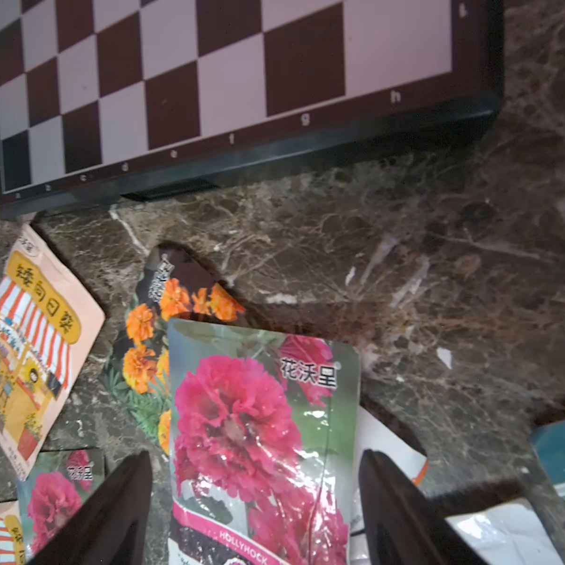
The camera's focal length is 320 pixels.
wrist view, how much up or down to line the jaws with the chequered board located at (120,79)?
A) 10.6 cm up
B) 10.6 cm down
A)
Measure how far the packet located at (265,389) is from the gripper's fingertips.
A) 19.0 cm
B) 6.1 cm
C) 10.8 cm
B)
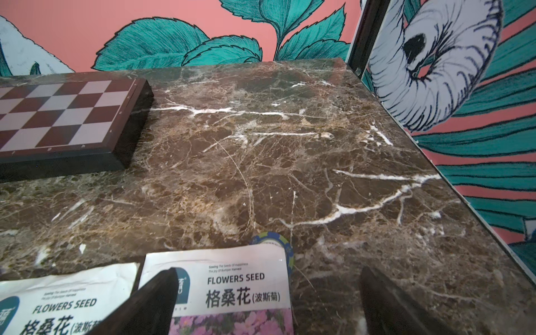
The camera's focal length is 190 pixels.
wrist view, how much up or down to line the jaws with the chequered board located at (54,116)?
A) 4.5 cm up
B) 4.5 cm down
A)
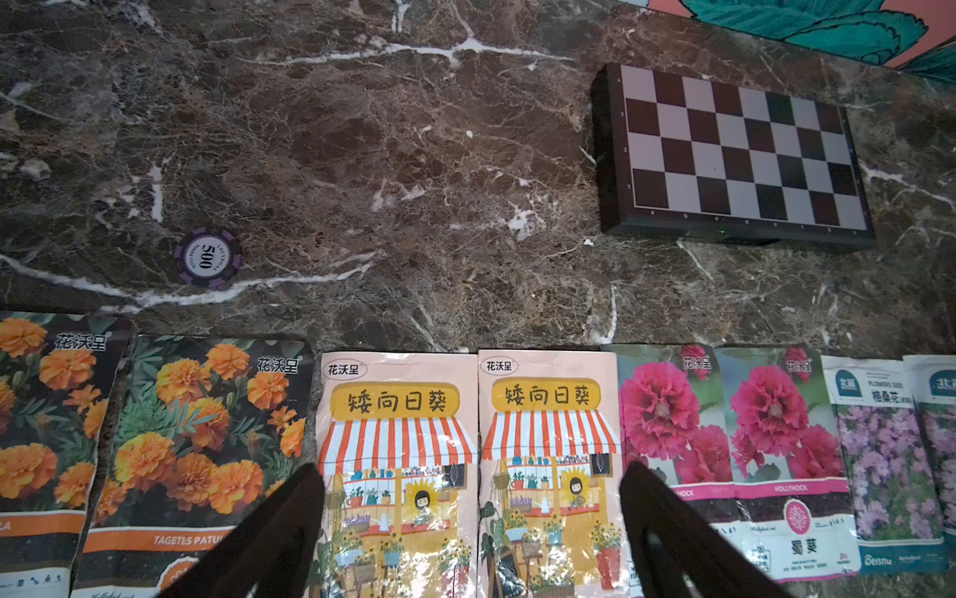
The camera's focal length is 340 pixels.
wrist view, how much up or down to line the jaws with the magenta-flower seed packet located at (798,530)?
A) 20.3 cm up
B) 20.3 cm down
B)
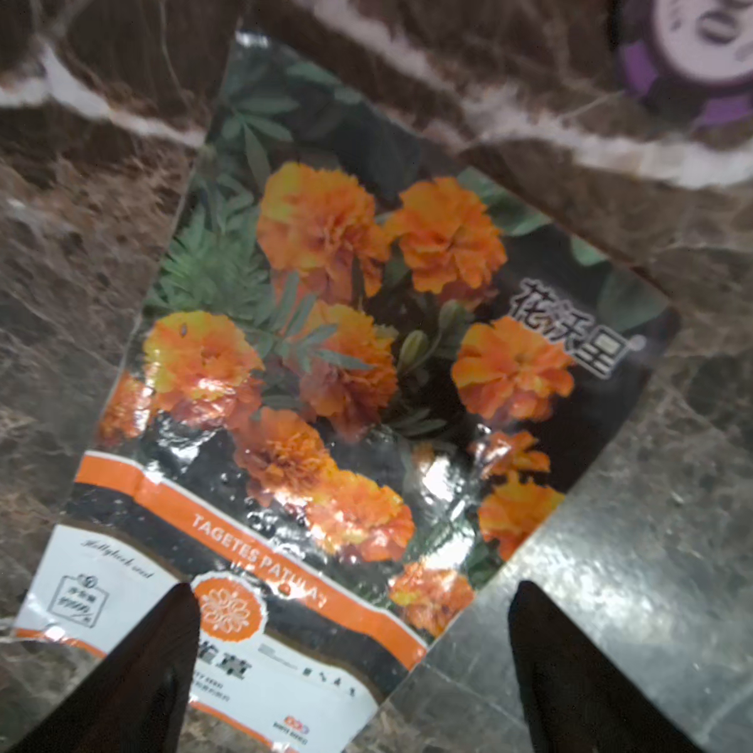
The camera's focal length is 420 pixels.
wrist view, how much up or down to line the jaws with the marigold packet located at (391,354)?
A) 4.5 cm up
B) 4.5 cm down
A)
